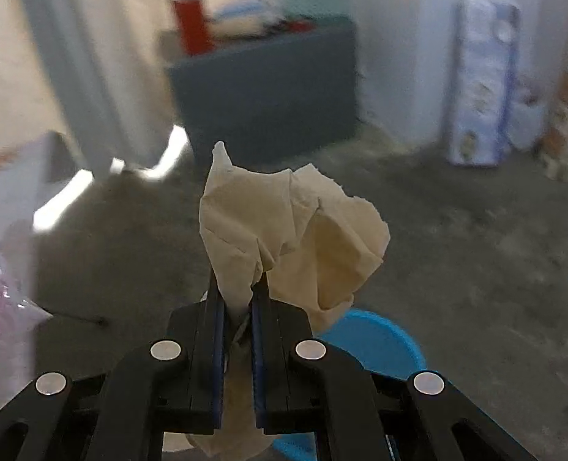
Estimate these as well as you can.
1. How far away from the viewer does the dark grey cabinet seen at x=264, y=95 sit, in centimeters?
95.6 cm
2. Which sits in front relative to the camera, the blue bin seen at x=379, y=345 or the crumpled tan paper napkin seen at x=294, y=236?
the crumpled tan paper napkin
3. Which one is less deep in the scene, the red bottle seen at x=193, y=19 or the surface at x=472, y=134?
the red bottle seen at x=193, y=19
